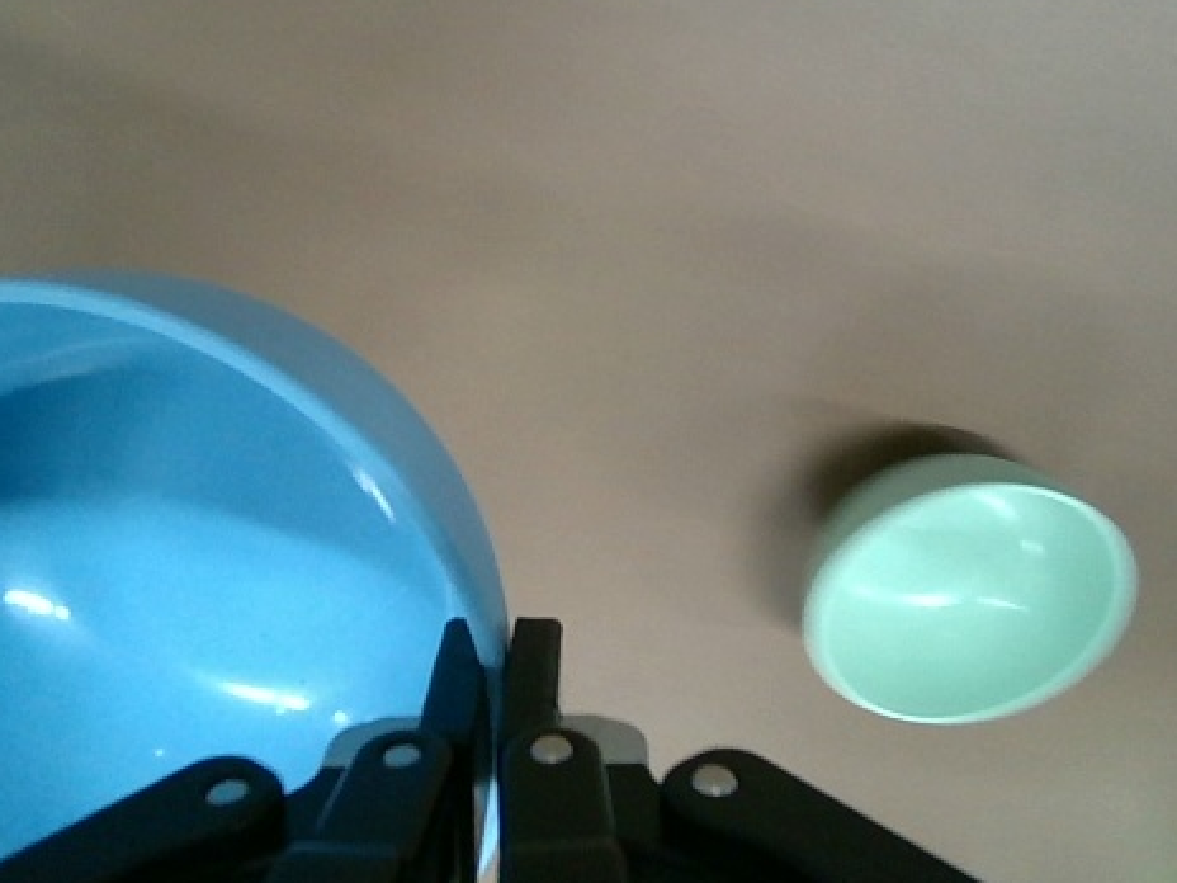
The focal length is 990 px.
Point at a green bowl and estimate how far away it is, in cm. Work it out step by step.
Pixel: (972, 589)
Endpoints: (810, 588), (1135, 588)
Apparent size = 1135 - 810 = 325 px
Physical size ≈ 13.9 cm
Distance from the camera = focal length · physical size / apparent size = 990 · 13.9 / 325 = 42.3 cm
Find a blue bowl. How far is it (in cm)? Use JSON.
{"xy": [92, 534], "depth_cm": 19.1}
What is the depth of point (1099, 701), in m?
0.52
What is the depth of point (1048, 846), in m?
0.57
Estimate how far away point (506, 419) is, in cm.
43.0
